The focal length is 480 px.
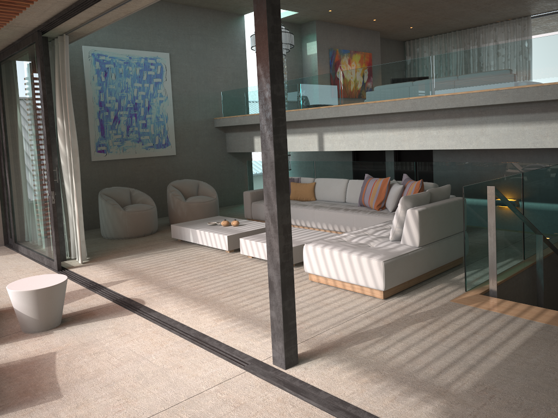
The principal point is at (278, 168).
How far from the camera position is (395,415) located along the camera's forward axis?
2.58 m

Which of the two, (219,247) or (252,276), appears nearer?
(252,276)

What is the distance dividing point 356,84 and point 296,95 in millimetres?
1371

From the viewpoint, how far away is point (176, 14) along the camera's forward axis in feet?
32.2

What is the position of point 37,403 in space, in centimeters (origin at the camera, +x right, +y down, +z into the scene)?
(-147, 143, 293)

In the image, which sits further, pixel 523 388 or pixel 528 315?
pixel 528 315

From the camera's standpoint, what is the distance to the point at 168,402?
9.37 ft

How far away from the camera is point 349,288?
4.59 metres

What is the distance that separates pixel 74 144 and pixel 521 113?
5706mm

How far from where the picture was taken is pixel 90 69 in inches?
339

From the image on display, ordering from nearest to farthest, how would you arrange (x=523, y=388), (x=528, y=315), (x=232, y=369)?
(x=523, y=388) < (x=232, y=369) < (x=528, y=315)

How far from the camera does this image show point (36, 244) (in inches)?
256

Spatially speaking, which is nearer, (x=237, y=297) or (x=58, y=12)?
(x=237, y=297)

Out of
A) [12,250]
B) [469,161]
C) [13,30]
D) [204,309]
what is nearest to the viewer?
[204,309]

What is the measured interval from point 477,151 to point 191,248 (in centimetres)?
506

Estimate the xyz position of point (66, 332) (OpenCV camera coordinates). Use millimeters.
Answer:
(-1769, 1366, 4014)

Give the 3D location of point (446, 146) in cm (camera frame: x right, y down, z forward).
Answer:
(238, -32, 687)

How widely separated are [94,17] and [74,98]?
3476mm

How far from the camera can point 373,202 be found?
267 inches

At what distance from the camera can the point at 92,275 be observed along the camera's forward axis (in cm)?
563

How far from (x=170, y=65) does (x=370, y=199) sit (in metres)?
5.18

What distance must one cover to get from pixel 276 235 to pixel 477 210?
2.39 meters

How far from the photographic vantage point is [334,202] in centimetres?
778
